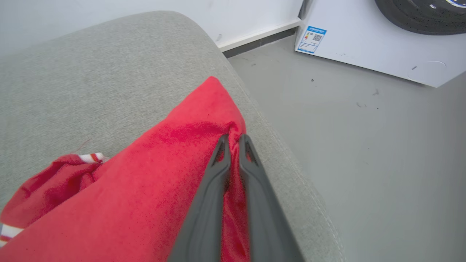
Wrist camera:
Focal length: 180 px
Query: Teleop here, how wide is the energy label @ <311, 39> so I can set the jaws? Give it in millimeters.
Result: 77 mm
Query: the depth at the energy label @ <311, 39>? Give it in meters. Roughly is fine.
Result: 0.74 m
